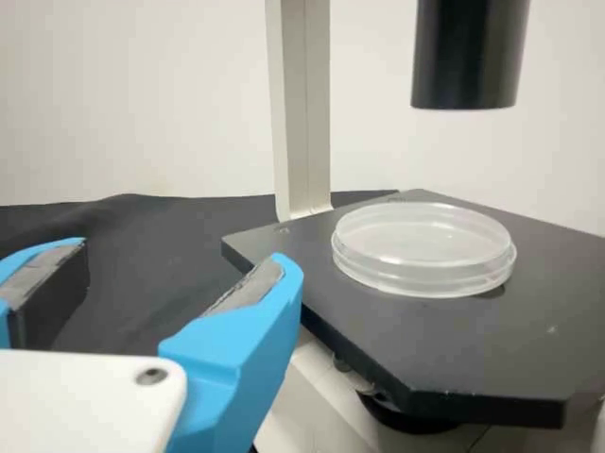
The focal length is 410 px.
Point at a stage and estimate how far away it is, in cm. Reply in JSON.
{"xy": [492, 350], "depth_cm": 15.0}
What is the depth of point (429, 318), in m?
0.17
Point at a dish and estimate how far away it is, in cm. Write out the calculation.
Location: (423, 247)
Edges: (332, 250), (516, 250)
Apparent span = 516 - 332 = 184 px
True span ≈ 9.1 cm
Depth = focal length × true span / apparent span = 410 × 9.1 / 184 = 20.3 cm
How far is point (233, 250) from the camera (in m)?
0.24
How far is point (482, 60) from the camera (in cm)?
17.2
